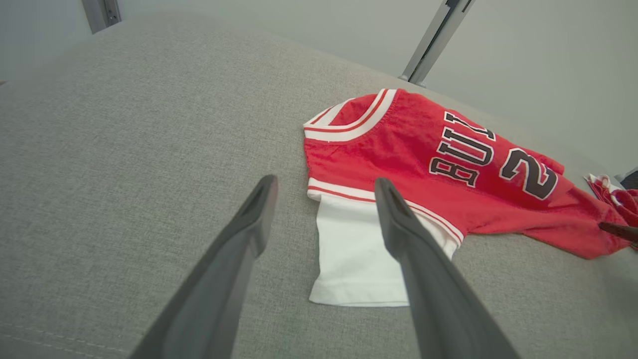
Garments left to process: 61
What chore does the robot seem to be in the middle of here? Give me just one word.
Folding
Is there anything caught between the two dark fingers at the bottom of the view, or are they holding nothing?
They're holding nothing
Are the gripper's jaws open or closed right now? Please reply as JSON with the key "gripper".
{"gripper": "open"}
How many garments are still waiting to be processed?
61 garments
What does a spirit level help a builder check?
Whether a surface is level or plumb
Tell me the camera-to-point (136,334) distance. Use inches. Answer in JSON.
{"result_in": 6}
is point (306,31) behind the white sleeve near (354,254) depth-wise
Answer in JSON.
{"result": true}
